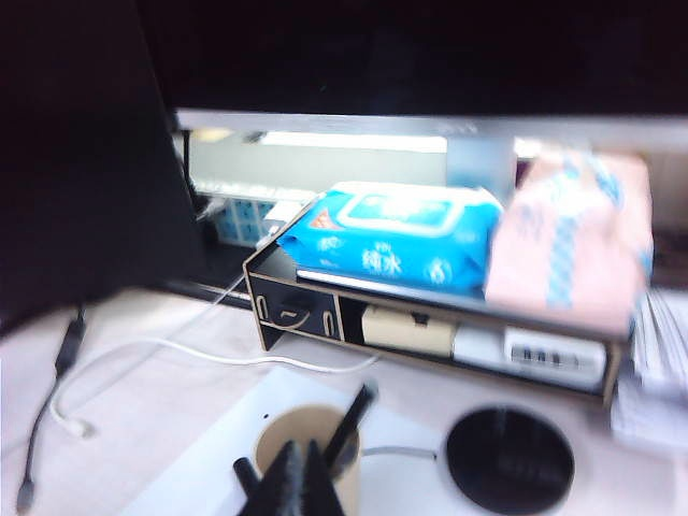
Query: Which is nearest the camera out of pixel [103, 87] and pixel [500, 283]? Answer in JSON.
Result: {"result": "pixel [500, 283]"}
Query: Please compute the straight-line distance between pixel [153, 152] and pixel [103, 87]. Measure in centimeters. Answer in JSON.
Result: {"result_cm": 8}
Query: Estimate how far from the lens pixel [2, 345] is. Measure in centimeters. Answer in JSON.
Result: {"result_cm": 63}
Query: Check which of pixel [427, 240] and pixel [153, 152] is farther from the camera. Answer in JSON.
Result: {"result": "pixel [153, 152]"}
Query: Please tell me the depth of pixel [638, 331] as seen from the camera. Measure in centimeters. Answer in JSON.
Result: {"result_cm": 39}
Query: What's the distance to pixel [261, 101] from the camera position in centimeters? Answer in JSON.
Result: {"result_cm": 48}
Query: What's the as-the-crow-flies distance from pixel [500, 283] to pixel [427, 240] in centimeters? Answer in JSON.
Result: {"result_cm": 8}
